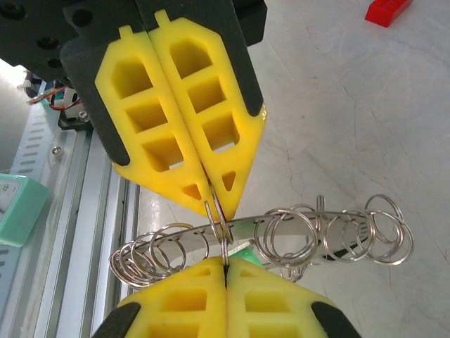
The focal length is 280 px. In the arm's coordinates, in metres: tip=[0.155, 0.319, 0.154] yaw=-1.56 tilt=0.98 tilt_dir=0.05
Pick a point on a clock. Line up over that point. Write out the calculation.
Clock: pixel (24, 197)
Spot straight below the gripper: (238, 304)
Offset right in the picture: about -0.191 m
Offset up in the picture: about 0.088 m
Picture right, in the arm's axes = (cos(yaw), sin(yaw)) = (cos(-1.56), sin(-1.56)) = (0.011, -1.000)
Picture up, in the arm's axes = (-sin(yaw), cos(yaw)) = (1.000, 0.011)
Move = offset right * picture right + offset up * picture up = -0.191 * (0.011, -1.000) + 0.088 * (1.000, 0.011) = (0.086, 0.192) m
Goal = tip + move = (0.155, 0.319) + (0.086, 0.192) = (0.241, 0.511) m
Distance to move = sqrt(0.086^2 + 0.192^2) = 0.210 m
Lined up before moving (within 0.02 m)? 0.210 >= 0.02, so no
